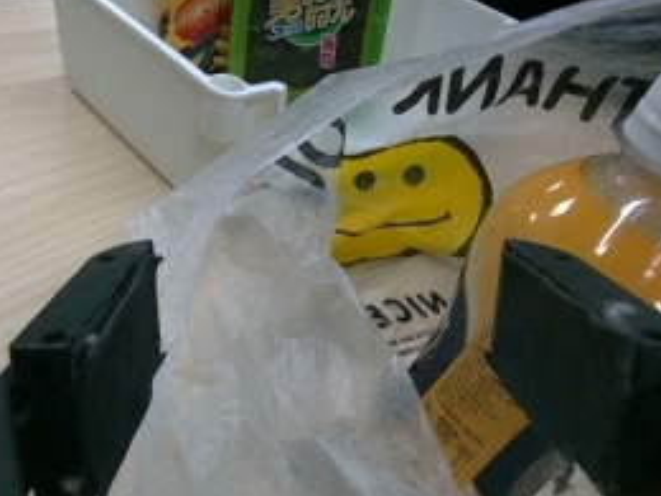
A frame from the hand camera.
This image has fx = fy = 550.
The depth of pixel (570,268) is 9 centimetres.
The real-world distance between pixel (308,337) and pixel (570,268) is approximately 11 centimetres.
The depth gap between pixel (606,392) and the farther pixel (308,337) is 12 centimetres.
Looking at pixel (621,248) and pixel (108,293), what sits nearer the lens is pixel (108,293).
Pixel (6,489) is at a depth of 5 centimetres.
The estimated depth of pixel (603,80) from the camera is 26 centimetres.
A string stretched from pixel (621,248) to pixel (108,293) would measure 10 centimetres.
